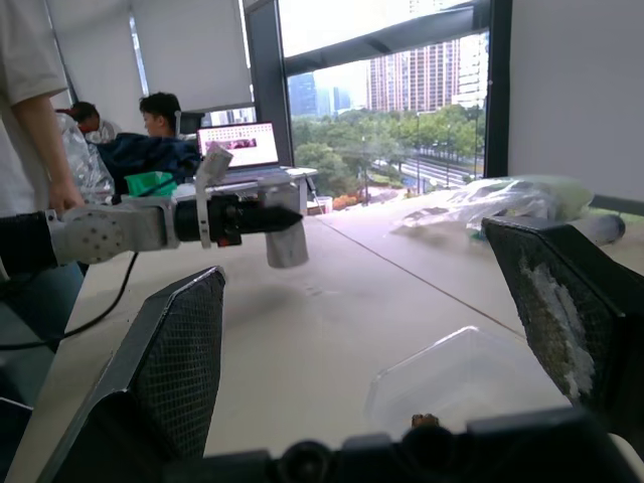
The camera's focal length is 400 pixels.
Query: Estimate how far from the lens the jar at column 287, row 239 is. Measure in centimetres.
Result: 45.0 centimetres
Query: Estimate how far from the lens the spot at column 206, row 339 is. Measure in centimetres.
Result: 8.5 centimetres
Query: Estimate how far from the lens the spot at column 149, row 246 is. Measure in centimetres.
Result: 39.9 centimetres
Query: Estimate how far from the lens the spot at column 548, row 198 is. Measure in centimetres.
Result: 53.3 centimetres
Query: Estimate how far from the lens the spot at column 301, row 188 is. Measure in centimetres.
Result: 44.5 centimetres
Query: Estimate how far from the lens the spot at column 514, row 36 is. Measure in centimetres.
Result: 80.8 centimetres
